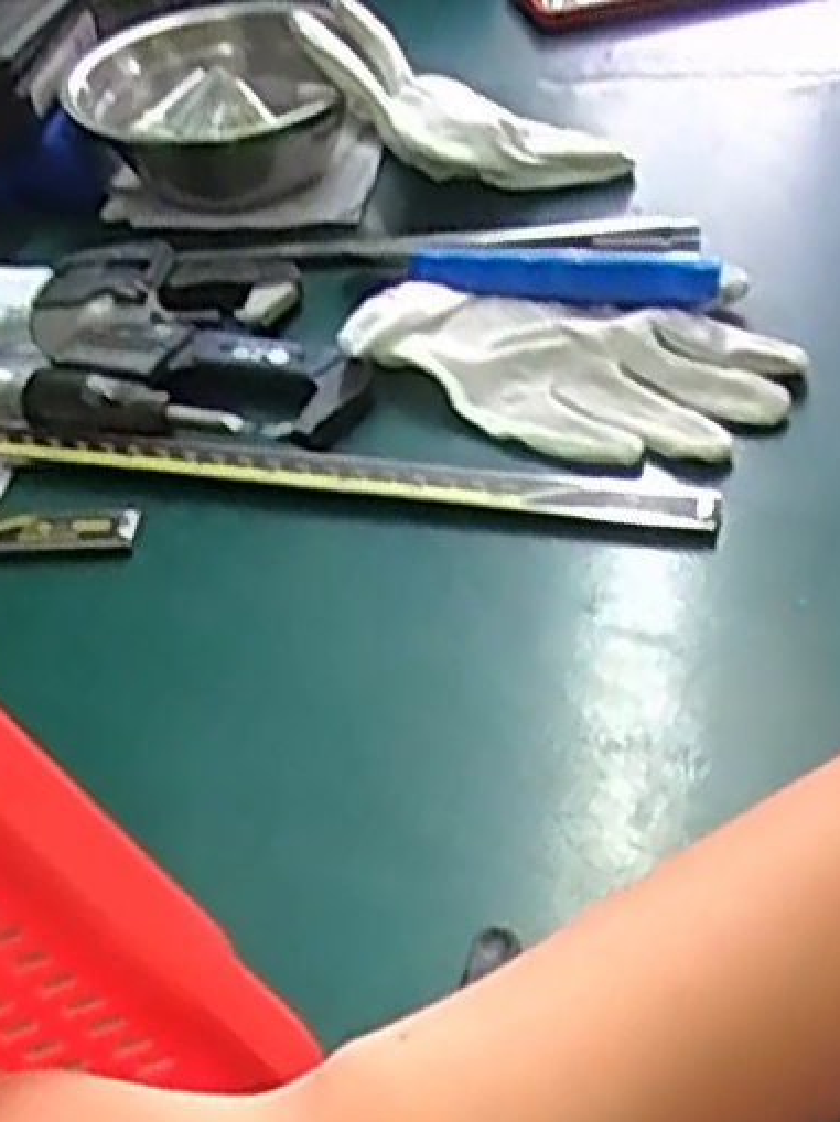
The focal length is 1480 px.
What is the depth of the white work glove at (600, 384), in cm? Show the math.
Opposite edges: (340, 346), (793, 396)
Actual span ≈ 15.9 cm
Span in the image = √((793 - 340)² + (396 - 346)²) = 456 px
Depth = focal length · actual span / span in the image = 1480 · 15.9 / 456 = 51.6 cm
